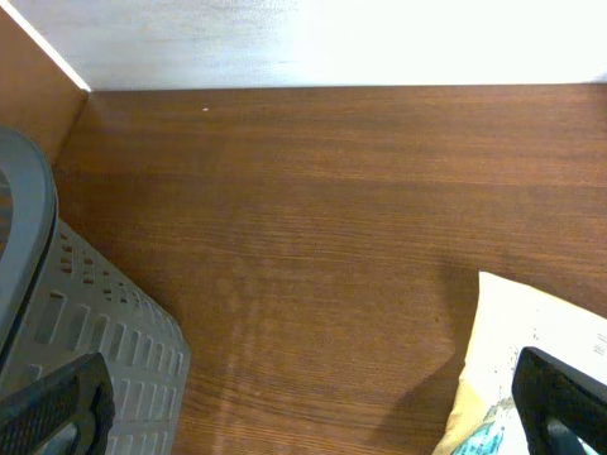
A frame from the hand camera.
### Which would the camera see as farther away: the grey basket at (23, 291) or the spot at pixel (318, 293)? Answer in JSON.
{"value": "spot at pixel (318, 293)"}

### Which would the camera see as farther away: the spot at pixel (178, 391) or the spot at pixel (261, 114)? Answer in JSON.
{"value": "spot at pixel (261, 114)"}

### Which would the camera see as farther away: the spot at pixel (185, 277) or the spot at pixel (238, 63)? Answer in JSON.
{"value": "spot at pixel (238, 63)"}

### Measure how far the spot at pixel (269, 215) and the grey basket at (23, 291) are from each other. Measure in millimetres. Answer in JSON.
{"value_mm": 336}

